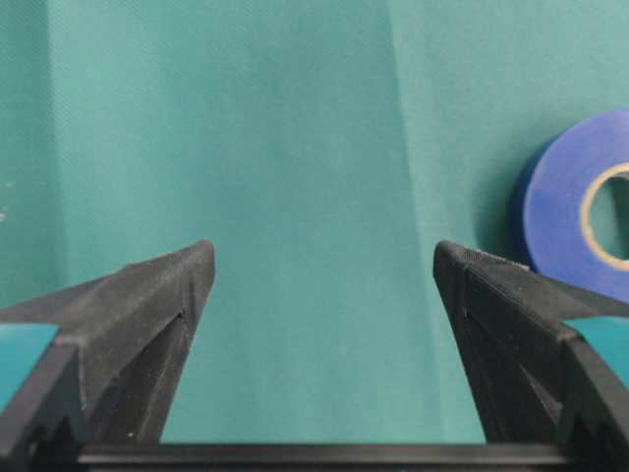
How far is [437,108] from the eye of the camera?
232mm

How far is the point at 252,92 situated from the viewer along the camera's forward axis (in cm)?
23.4

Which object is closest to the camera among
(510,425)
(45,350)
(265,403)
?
(45,350)

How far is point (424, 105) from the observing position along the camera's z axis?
0.762 feet

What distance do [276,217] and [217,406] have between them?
72 millimetres

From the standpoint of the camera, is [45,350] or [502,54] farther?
[502,54]

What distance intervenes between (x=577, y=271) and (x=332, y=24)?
0.12m

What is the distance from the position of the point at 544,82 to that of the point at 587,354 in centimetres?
16.8

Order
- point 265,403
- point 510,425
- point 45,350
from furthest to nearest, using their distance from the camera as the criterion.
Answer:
point 265,403 > point 510,425 > point 45,350

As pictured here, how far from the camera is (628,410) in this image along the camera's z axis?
0.274 feet

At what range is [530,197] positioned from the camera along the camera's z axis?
0.699 feet

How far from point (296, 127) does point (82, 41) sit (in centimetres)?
8.7

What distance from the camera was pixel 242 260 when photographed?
23.1cm

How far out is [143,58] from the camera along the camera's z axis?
0.23 meters

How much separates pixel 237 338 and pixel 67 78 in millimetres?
117

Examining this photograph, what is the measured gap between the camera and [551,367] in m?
0.09

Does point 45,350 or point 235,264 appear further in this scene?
point 235,264

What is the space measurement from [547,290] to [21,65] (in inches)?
8.16

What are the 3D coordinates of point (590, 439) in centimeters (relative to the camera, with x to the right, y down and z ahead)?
(3.9, 2.8, 8.5)

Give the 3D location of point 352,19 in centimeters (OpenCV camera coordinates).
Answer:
(1.8, -8.0, 23.4)

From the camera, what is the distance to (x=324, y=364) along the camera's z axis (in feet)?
0.75

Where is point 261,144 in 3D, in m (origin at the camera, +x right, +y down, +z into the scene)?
(-0.016, -0.033, 0.233)

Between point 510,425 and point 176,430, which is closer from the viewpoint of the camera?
point 510,425
